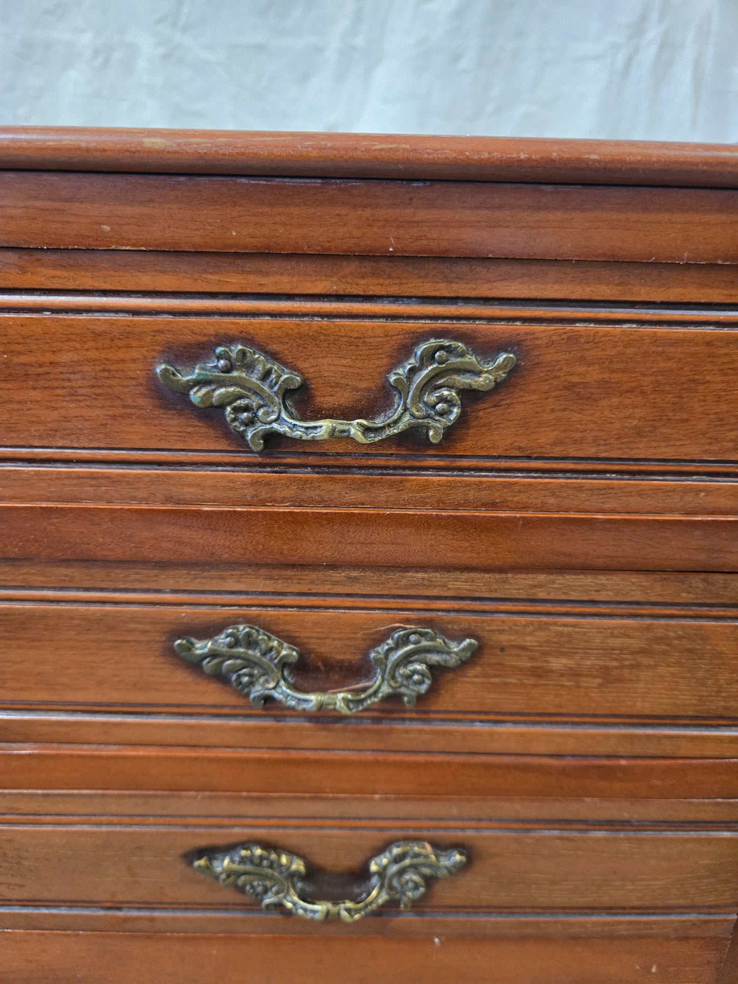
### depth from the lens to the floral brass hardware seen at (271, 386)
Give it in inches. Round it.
approximately 10 inches

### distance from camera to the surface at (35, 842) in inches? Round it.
approximately 13 inches

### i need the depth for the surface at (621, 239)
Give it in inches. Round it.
approximately 9 inches

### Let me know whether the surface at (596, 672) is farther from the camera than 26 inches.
no

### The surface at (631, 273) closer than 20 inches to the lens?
yes

